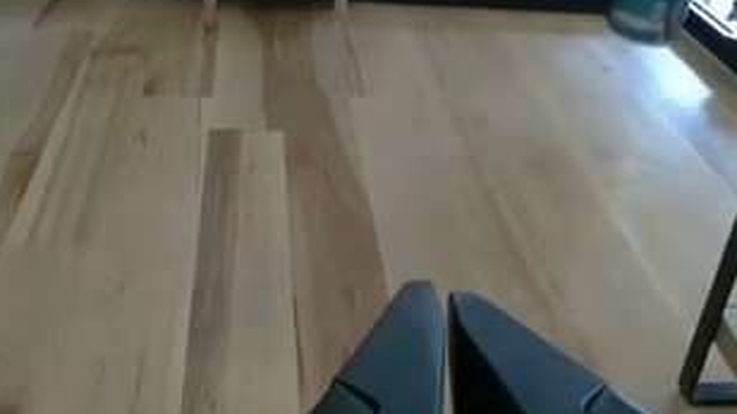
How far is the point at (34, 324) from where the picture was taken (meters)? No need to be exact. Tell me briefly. Along the camera's viewing axis, the point at (34, 324) is 0.32 meters out.
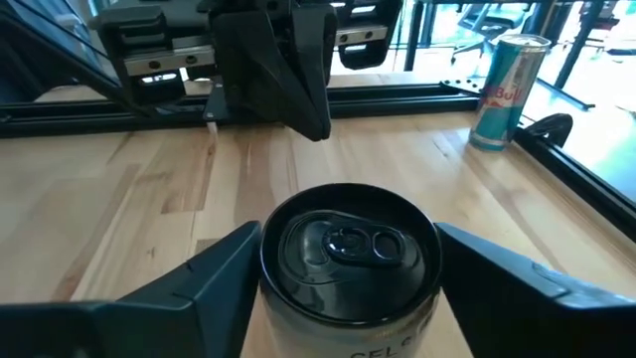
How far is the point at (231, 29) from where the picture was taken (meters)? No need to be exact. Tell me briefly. Along the camera's viewing axis, the point at (231, 29) is 0.17 meters out.
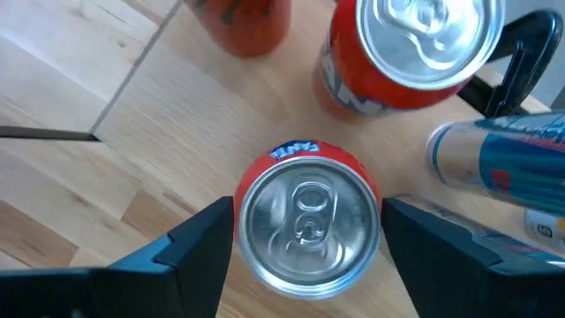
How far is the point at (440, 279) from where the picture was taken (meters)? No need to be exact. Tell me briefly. Along the camera's viewing axis, the point at (440, 279) is 0.07 meters out.
